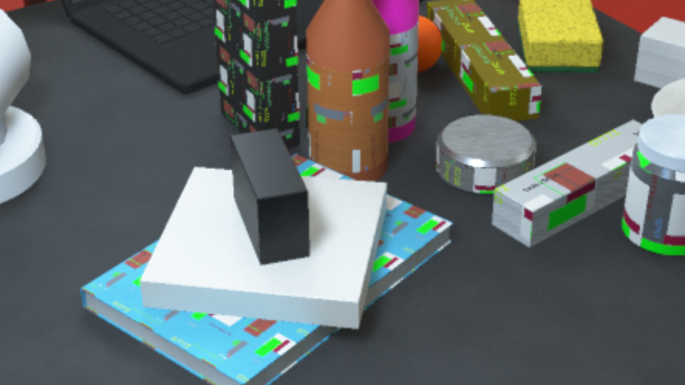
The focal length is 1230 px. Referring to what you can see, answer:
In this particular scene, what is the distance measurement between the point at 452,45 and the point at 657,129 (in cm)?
31.8

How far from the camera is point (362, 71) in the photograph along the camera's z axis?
3.318ft

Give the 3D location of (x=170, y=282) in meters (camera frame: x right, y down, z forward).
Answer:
(-0.124, 0.065, 0.887)

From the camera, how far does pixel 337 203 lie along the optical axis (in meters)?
0.971

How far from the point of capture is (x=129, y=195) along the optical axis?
3.486 feet

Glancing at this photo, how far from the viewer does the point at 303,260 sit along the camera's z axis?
2.981 feet

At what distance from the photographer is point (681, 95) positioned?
3.848ft

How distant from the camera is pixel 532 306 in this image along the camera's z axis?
93.3cm

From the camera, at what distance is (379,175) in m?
1.081

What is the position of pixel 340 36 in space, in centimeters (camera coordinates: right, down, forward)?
(-0.1, -12.6, 99.8)

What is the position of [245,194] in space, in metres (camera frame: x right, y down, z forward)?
(-0.073, 0.001, 0.917)

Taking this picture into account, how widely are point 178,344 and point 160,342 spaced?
23mm

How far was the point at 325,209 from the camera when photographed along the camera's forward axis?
3.163 feet

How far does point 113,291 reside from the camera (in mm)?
920
